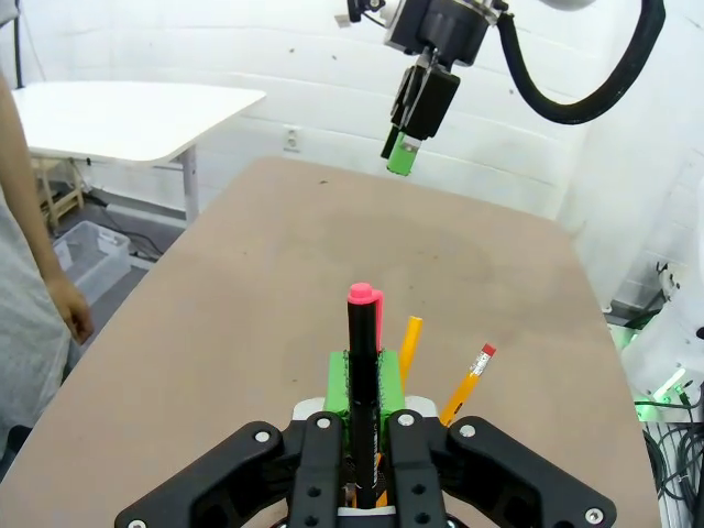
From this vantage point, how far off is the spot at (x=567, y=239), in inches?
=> 25.4 inches
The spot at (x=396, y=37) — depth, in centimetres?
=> 32.5 centimetres
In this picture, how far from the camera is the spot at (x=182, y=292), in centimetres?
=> 41.5 centimetres
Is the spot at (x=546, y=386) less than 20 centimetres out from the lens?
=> nope
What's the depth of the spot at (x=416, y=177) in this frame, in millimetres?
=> 1616 millimetres
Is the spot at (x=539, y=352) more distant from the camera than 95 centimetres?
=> nope
